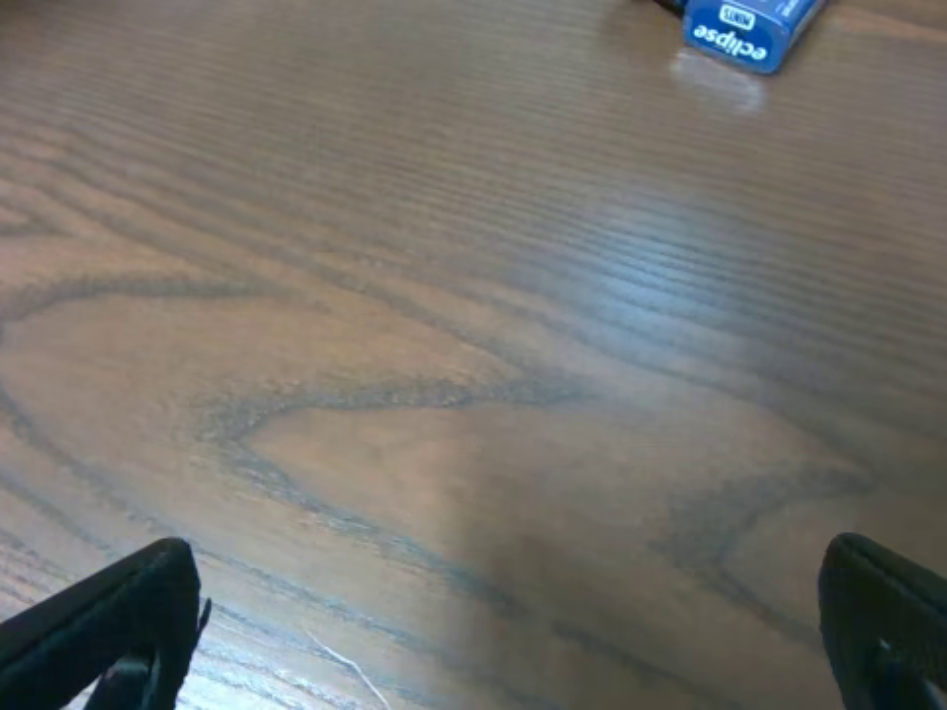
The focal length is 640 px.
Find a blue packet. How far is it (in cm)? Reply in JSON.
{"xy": [744, 30], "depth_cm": 23.3}
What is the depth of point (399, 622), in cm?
16.7
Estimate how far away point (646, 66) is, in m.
0.248
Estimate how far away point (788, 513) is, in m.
0.174
